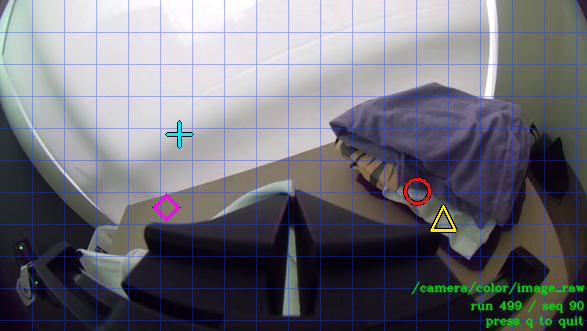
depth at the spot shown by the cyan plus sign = 51cm
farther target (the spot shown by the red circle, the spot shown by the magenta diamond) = the spot shown by the magenta diamond
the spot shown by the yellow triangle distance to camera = 21cm
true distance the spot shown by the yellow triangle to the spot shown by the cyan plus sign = 60cm
